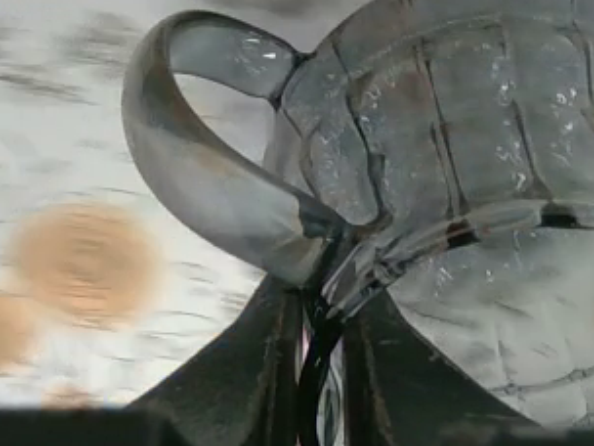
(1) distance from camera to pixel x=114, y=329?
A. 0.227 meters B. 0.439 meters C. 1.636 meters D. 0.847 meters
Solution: A
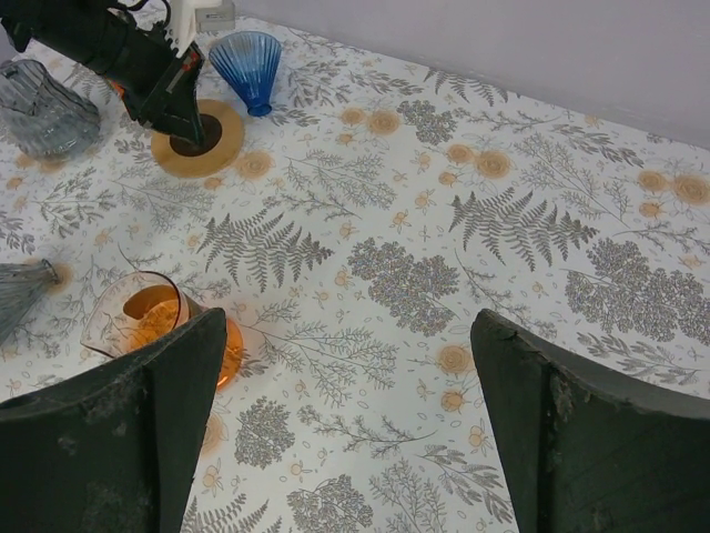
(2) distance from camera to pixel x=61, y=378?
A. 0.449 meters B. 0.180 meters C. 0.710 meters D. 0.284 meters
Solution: A
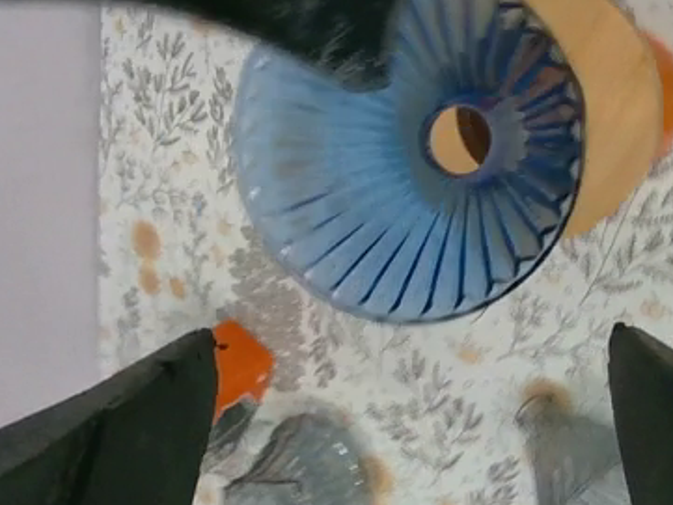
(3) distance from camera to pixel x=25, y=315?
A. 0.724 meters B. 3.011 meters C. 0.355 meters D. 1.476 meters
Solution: A
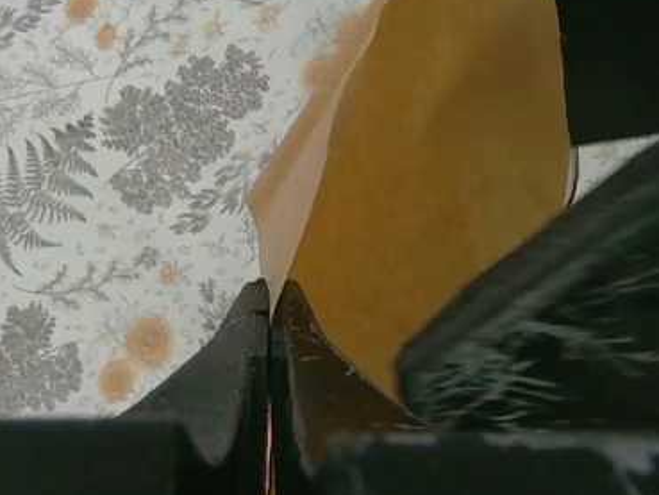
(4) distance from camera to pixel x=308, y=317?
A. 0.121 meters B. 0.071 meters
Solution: A
